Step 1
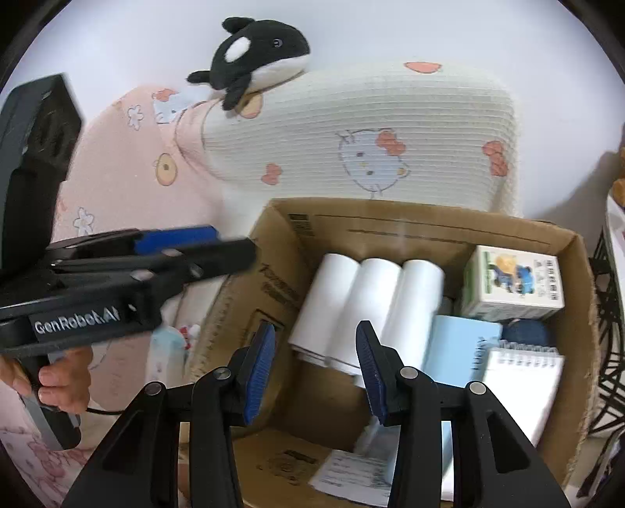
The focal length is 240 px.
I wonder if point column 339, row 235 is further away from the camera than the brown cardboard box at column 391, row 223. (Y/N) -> Y.
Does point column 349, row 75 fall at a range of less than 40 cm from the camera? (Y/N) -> Y.
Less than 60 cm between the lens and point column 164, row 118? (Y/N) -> Y.
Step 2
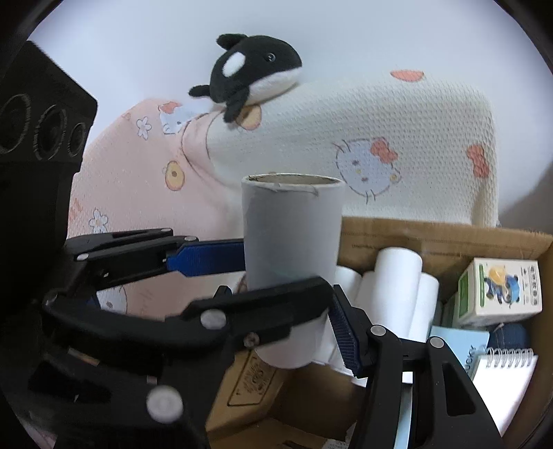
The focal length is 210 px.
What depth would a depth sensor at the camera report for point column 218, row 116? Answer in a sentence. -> The distance from the camera to point column 218, row 116 is 35.8 cm.
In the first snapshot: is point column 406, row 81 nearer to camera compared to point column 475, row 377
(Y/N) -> N.
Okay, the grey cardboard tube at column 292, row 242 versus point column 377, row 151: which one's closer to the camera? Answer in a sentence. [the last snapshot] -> Between the grey cardboard tube at column 292, row 242 and point column 377, row 151, the one closer to the camera is the grey cardboard tube at column 292, row 242.
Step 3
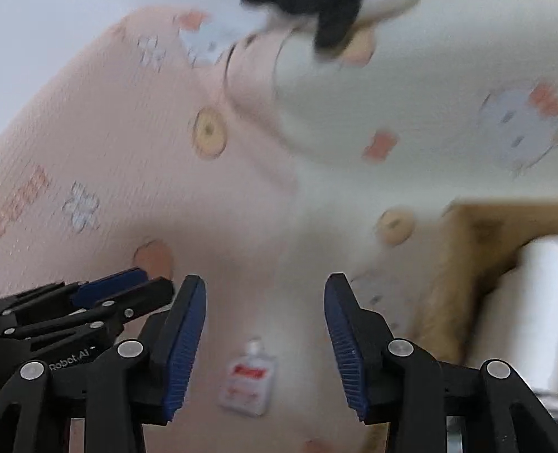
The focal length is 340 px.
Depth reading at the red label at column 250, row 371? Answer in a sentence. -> Seen from the camera, the red label at column 250, row 371 lies at a depth of 42.7 cm.
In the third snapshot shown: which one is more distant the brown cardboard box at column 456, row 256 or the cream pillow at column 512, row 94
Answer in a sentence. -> Out of the brown cardboard box at column 456, row 256 and the cream pillow at column 512, row 94, the one further from the camera is the cream pillow.
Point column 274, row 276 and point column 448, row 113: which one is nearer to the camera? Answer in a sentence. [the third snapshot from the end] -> Checking point column 274, row 276 against point column 448, row 113, the one with less depth is point column 274, row 276.
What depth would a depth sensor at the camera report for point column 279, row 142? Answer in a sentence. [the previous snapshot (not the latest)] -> Along the camera's viewing axis, point column 279, row 142 is 32.4 cm out.
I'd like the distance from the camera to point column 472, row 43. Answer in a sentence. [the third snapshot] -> From the lens, point column 472, row 43 is about 26.0 cm away.
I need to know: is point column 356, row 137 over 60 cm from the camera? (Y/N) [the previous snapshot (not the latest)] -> N.
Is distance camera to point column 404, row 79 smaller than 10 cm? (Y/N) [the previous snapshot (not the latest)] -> N.
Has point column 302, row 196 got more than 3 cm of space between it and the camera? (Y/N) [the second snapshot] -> Y.
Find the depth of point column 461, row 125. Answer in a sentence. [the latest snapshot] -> The image puts point column 461, row 125 at a depth of 34.8 cm.
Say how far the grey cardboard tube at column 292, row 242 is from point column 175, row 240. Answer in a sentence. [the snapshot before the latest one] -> Measured point to point, the grey cardboard tube at column 292, row 242 and point column 175, row 240 are 6.6 cm apart.
